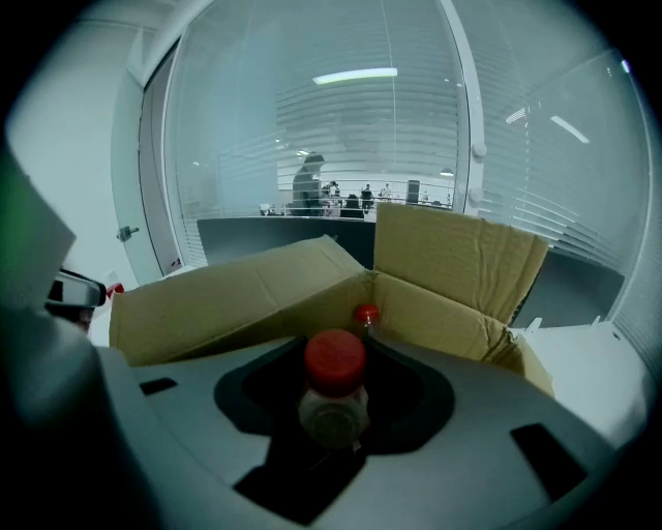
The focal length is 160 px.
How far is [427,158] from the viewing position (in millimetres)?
280

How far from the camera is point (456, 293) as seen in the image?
134 millimetres

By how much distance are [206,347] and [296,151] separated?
46.3 centimetres

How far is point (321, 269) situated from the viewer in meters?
0.194

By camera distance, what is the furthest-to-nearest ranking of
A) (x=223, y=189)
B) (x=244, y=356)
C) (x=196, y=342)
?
1. (x=223, y=189)
2. (x=196, y=342)
3. (x=244, y=356)

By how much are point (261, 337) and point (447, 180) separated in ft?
1.442

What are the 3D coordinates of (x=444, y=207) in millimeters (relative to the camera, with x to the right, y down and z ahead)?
(262, -123, 310)

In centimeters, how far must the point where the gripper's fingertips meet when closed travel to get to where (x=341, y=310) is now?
8.6

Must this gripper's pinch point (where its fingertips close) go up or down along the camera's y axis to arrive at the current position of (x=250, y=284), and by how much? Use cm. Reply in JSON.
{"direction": "up", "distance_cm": 2.8}

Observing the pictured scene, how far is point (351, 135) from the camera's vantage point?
31.3cm

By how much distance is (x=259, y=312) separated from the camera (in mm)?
129

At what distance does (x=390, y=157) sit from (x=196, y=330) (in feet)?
1.432

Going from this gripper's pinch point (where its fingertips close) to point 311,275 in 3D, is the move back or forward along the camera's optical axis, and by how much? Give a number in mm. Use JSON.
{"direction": "forward", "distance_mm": 75}

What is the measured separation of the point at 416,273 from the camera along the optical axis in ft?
0.533

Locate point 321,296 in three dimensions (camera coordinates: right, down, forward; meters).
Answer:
(-0.013, 0.040, 0.165)

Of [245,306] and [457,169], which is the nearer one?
[245,306]

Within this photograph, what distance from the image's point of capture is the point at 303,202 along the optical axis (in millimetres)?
428

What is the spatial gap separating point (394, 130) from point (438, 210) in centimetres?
29.3

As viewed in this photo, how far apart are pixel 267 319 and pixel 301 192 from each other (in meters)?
0.382

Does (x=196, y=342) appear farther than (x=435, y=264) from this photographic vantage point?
No

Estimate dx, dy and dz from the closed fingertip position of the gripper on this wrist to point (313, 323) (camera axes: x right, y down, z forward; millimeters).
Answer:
(-14, 17, 57)

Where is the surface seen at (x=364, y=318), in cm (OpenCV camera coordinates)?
(4.5, 8.2, 20.8)

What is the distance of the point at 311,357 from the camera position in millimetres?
79

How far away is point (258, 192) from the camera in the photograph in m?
0.463

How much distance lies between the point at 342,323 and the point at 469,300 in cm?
15.0

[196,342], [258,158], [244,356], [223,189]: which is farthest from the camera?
[223,189]
